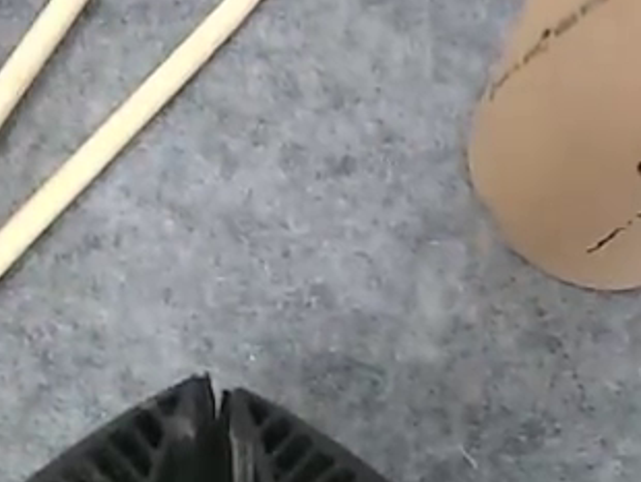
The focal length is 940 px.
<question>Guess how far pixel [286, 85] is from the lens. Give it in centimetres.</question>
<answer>18.1 cm.</answer>
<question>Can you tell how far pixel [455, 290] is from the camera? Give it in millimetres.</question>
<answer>175 mm.</answer>
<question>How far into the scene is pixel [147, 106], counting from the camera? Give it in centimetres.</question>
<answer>17.2 cm.</answer>
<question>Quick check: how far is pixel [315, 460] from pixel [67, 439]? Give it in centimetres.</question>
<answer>5.8 cm.</answer>
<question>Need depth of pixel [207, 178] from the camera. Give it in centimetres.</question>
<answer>17.2 cm.</answer>
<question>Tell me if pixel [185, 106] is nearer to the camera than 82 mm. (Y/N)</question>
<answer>N.</answer>
